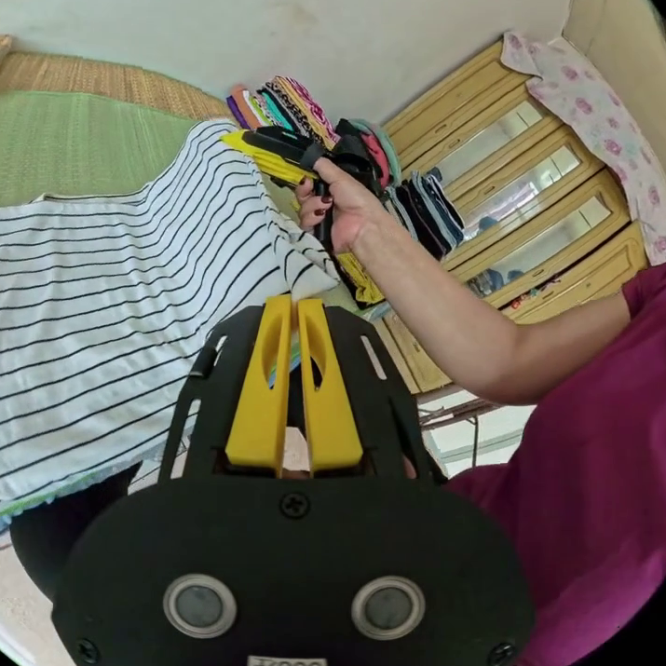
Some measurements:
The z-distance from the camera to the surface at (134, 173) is 49.2 cm.
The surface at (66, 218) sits 30.6 cm from the camera.
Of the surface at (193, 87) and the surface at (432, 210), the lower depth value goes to the surface at (193, 87).
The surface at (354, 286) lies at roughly 110.1 cm from the camera.
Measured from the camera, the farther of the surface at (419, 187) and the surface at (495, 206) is the surface at (495, 206).
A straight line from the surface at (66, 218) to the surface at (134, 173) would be 28.6 cm long.
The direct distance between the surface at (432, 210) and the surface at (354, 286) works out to 113.3 cm.
